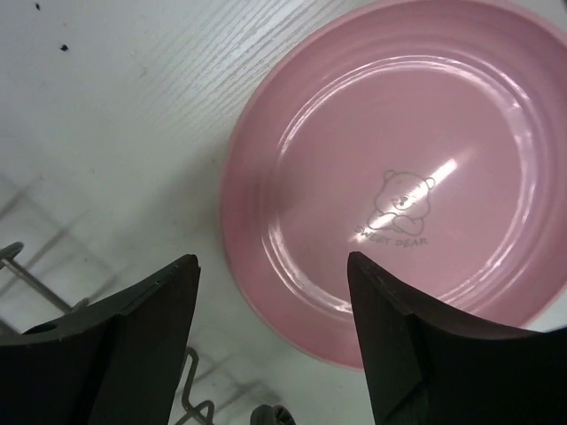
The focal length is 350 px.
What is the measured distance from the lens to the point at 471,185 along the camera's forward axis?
0.194 m

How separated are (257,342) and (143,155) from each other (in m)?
0.131

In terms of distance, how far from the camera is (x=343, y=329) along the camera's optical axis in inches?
8.37

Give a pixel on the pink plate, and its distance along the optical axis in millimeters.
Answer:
[399,177], 190 millimeters

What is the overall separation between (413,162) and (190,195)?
120 millimetres

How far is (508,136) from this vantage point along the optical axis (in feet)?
0.610

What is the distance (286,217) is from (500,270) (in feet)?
0.454

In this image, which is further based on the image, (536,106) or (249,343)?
(249,343)

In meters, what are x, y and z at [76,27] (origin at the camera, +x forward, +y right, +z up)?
(0.156, -0.094, 0.085)

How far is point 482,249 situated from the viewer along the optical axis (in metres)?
0.209

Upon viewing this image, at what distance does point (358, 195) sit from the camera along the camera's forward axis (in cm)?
19.2

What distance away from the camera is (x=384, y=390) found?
0.097 metres

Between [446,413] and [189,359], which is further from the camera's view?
[189,359]

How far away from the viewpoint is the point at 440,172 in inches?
7.50

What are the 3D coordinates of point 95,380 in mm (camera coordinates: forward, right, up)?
(70, -38, -33)

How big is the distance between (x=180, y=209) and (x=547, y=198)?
0.209 metres

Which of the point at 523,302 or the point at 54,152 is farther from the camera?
the point at 523,302

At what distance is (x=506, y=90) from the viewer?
0.178 meters
